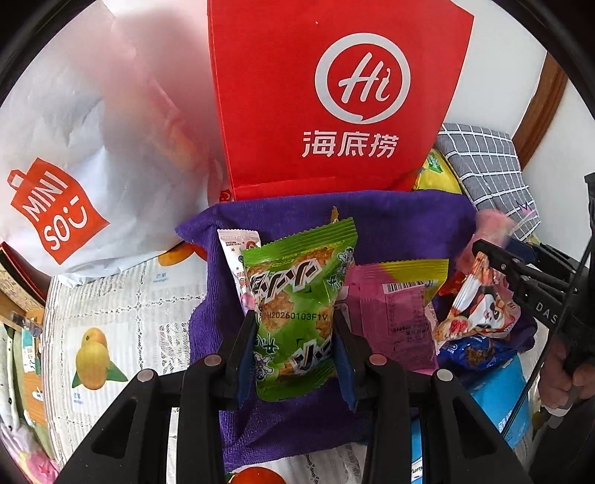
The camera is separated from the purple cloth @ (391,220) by 243 millimeters.
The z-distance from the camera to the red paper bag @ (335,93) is 139 millimeters.
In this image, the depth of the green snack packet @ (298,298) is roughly 96 millimeters.
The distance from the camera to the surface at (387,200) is 232 millimeters.
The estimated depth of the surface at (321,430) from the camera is 117 millimeters.
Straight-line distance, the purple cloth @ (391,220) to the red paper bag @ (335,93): 155 millimeters.
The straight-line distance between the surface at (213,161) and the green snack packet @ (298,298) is 199 millimeters.
